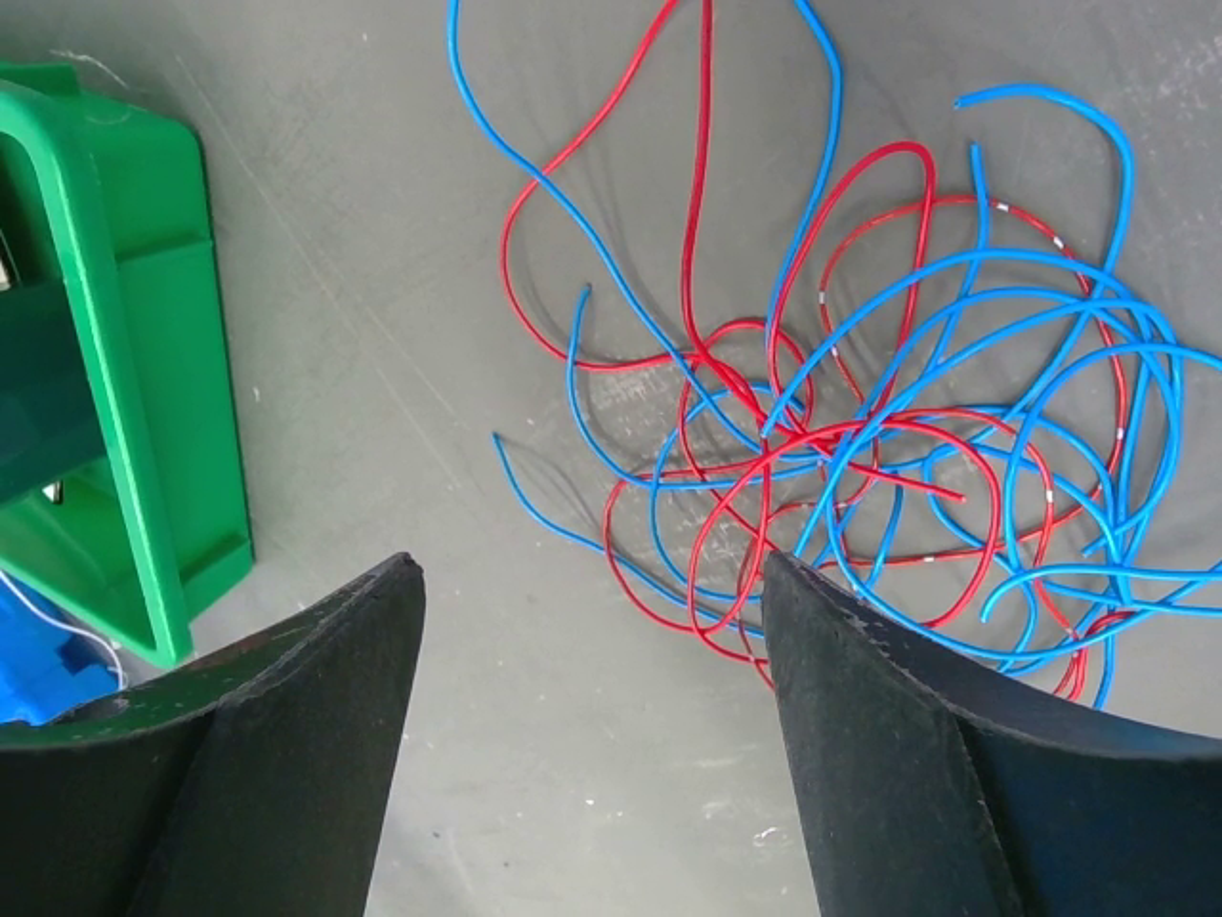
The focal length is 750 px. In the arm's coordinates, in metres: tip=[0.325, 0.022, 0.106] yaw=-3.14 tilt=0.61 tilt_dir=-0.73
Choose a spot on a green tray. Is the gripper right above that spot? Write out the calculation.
Green tray: at (142, 545)
Going straight down, the gripper lands at: (728, 418)
Offset right in the picture ≈ -0.219 m
Offset up in the picture ≈ -0.082 m
Picture right, in the arm's axes = (cos(yaw), sin(yaw)) = (cos(-3.14), sin(-3.14)) = (-1.000, -0.002)
Picture up, in the arm's axes = (-sin(yaw), cos(yaw)) = (0.002, -1.000)
Move = offset right · picture right + offset up · picture up = -0.219 · (-1.000, -0.002) + (-0.082) · (0.002, -1.000) = (0.219, 0.082) m
Goal = tip + move = (0.325, 0.022) + (0.219, 0.082) = (0.544, 0.104) m
Length of the move = √(0.219² + 0.082²) = 0.234 m
Lined up (within 0.02 m)? 0.234 ≥ 0.02, so no
